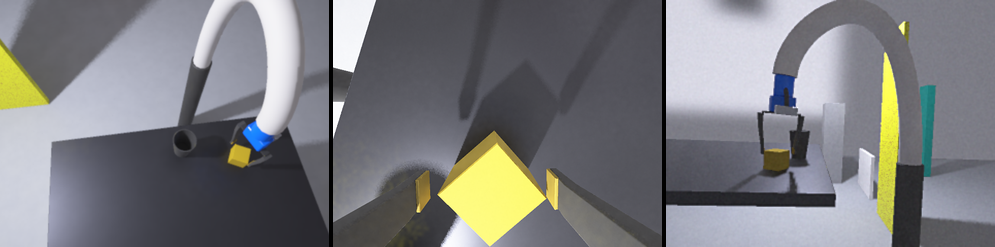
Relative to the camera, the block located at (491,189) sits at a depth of 111 millimeters.
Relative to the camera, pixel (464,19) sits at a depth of 149 millimeters.
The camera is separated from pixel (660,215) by 184 millimeters.
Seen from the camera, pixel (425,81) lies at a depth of 153 millimeters.
